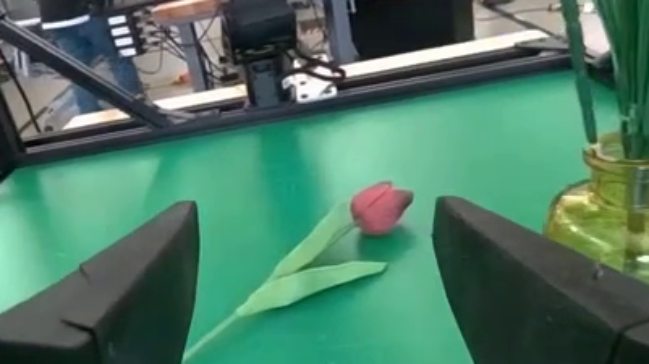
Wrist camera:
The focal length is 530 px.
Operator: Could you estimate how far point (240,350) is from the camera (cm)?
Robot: Its depth is about 32.9 cm.
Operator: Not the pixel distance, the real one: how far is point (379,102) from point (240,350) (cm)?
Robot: Close to 39.2 cm.
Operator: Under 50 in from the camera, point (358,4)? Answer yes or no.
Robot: no
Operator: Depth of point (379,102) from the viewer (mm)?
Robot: I'd estimate 644 mm.
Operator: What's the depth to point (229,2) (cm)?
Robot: 57.6 cm, roughly.
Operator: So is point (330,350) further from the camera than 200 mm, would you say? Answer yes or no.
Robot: yes
